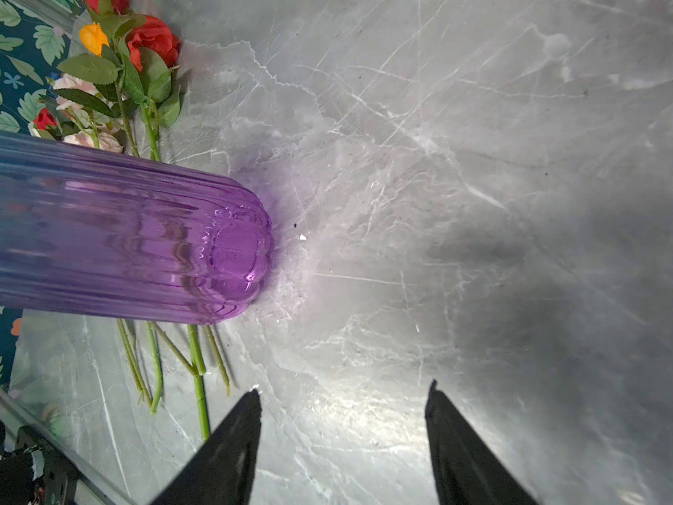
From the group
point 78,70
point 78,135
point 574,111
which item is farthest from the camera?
point 78,135

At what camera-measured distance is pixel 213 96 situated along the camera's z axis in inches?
11.53

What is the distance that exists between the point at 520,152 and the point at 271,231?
0.558 ft

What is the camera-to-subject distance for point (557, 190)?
132 mm

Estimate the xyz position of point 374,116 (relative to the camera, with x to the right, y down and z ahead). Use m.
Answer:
(0.027, -0.086, 0.189)

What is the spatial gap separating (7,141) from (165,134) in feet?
0.732

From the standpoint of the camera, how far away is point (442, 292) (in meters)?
0.154

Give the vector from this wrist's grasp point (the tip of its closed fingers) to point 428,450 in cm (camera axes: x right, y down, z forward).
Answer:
(4.8, 4.9, 5.4)

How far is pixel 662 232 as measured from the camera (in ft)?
0.370

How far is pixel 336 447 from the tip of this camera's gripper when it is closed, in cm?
10.3

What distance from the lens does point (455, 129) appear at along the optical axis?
0.160m

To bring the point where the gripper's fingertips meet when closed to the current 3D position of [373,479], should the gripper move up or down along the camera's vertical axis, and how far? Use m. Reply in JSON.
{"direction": "down", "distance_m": 0.072}

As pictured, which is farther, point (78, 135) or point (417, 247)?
point (78, 135)

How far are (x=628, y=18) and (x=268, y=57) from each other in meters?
0.244

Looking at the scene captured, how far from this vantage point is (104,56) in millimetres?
314

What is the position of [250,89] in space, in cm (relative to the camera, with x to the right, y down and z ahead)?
(-8.0, -14.4, 26.2)

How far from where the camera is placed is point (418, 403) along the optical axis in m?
0.155

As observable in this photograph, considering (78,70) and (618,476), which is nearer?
(618,476)

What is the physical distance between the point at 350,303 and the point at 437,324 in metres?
0.054

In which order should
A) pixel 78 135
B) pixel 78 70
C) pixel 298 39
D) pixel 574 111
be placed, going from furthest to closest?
1. pixel 78 135
2. pixel 78 70
3. pixel 298 39
4. pixel 574 111

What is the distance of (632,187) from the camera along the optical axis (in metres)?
0.119

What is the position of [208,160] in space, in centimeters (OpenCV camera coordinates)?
(-12.7, -8.7, 28.3)

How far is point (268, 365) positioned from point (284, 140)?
16.6 centimetres

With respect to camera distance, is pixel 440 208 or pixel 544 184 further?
pixel 440 208

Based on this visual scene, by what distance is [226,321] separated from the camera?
0.793 feet

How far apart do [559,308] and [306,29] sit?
0.258m

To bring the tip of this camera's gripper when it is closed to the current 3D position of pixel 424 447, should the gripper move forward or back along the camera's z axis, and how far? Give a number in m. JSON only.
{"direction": "forward", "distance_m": 0.055}
